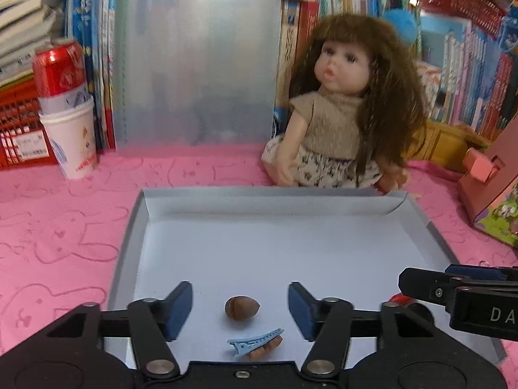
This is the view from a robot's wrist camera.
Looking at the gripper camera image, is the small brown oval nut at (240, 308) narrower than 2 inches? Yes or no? yes
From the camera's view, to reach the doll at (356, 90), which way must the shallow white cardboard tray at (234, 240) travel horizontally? right
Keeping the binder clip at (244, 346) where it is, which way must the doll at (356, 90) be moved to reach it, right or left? left
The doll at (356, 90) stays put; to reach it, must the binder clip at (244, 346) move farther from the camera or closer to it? farther
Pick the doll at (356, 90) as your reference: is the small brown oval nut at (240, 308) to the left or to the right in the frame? left
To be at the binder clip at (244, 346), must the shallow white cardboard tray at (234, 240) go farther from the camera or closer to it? closer
